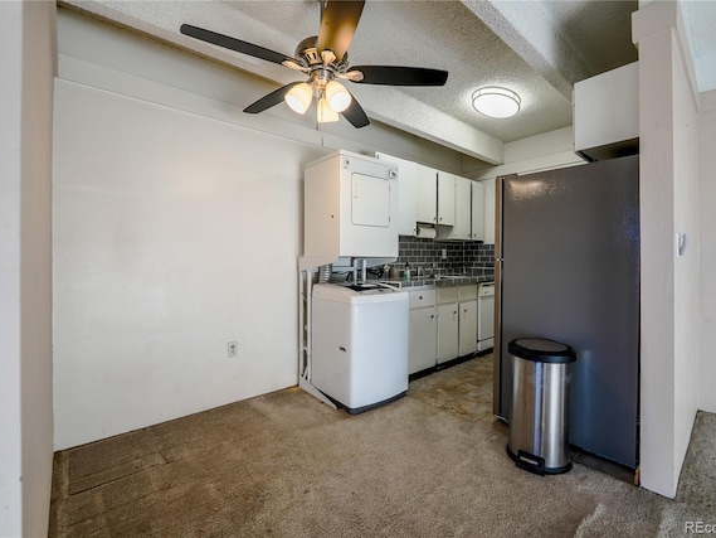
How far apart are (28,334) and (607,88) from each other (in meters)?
2.89

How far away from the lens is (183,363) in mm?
2601

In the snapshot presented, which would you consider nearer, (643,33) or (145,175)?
(643,33)

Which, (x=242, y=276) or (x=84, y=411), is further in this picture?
(x=242, y=276)

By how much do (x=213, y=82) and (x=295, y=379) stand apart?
8.38ft

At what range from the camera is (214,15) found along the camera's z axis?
2.10 m

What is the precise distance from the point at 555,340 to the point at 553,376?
0.31m

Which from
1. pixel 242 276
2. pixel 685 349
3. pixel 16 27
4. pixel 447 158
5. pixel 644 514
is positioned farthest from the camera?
pixel 447 158

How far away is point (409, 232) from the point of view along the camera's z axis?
3.82 metres

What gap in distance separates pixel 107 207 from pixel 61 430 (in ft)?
4.56

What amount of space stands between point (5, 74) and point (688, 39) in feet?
11.9

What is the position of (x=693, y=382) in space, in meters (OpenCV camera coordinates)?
(2.34, 0.79, 2.39)

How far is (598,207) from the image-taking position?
1.96 meters

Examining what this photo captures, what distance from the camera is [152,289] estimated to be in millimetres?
2471

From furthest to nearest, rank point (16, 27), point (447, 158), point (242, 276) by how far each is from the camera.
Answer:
1. point (447, 158)
2. point (242, 276)
3. point (16, 27)

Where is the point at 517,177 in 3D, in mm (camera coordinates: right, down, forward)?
(1066, -610, 2315)

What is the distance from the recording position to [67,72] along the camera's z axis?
2138mm

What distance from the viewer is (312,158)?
10.9 ft

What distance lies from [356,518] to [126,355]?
1813 mm

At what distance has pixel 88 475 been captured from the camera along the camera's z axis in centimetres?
191

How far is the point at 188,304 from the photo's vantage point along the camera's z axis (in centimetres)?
262

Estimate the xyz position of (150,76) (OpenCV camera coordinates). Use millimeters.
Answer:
(-1437, -1332, 2449)
